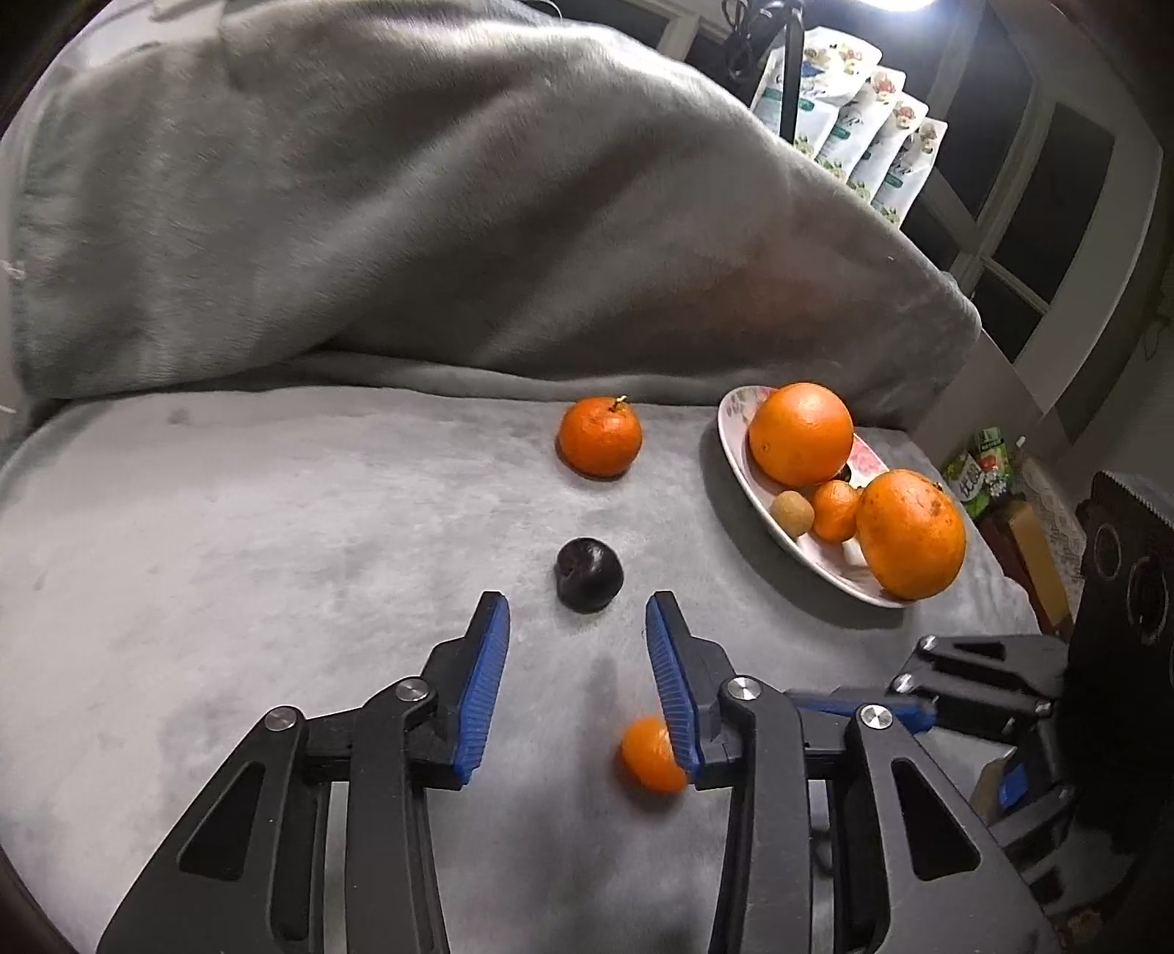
[request] If you ran np.fliplr on the photo, which side would the small tan fruit at (792, 511) appear on, right or left?
[reply] Left.
[request] Suppose a gap were cut just big enough for the smooth orange at (800, 432) to drop through. Could the dark fruit at (588, 574) be dropped through it?
[reply] Yes.
[request] If x runs from the photo's left edge rightward, is the small tan fruit at (792, 511)'s x minus the dark fruit at (588, 574)'s x negative?
[reply] No.
[request] If you cut the photo in half but wanted to keep the smooth orange at (800, 432), which half would you throw away, right or left?
[reply] Left.
[request] In a horizontally flipped copy of this photo, is the dark fruit at (588, 574) to the left or right of the smooth orange at (800, 432)?
[reply] Right.
